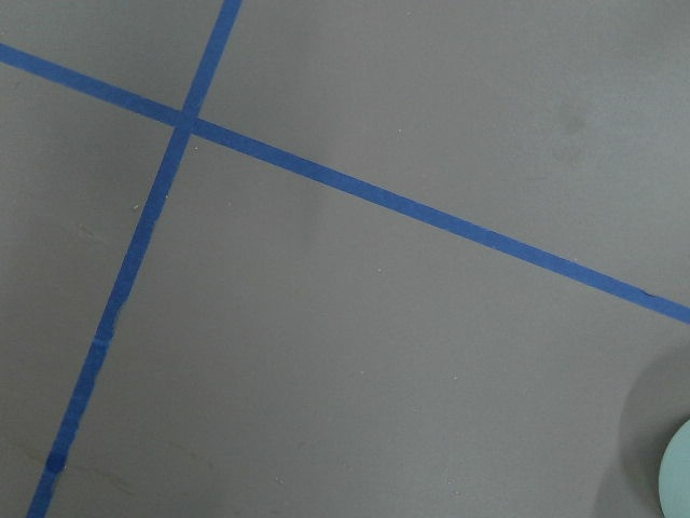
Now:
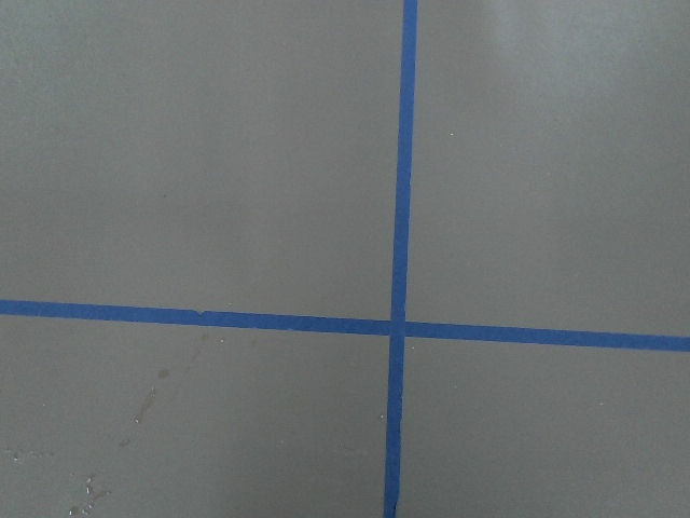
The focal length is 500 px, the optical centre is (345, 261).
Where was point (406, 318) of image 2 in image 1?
[199, 115]
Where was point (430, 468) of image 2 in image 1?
[171, 280]
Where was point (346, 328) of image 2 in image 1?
[128, 103]
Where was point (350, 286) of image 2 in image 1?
[148, 59]
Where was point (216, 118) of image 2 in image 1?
out of view
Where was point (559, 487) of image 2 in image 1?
[302, 340]
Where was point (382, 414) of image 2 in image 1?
[137, 207]
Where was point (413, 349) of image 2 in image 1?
[196, 150]
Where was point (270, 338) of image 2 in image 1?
[37, 85]
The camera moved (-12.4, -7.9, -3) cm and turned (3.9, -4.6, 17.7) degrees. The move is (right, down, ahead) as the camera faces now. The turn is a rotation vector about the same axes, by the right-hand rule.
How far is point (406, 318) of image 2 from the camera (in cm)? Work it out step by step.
Same point in image 1: (199, 115)
Lens distortion: small
Without the rotation = (199, 115) rotated by (-3.9, 4.6, -17.7) degrees = (212, 197)
Parallax in x = 212 − 406 = -194 px
Pixels from centre = 212 − 345 = -133 px
Depth = (focal length × move right − pixels from centre × move ahead) / parallax = (500 × (-12.4) − (-133) × (-3)) / (-194) = (-6200 − 399) / (-194) = -6599 / (-194) = 34.0 cm
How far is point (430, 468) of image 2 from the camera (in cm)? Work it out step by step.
Same point in image 1: (171, 280)
Lens distortion: small
Without the rotation = (171, 280) rotated by (-3.9, 4.6, -17.7) degrees = (232, 358)
Parallax in x = 232 − 430 = -198 px
Pixels from centre = 232 − 345 = -113 px
Depth = (focal length × move right − pixels from centre × move ahead) / parallax = (500 × (-12.4) − (-113) × (-3)) / (-198) = (-6200 − 339) / (-198) = -6539 / (-198) = 33.0 cm
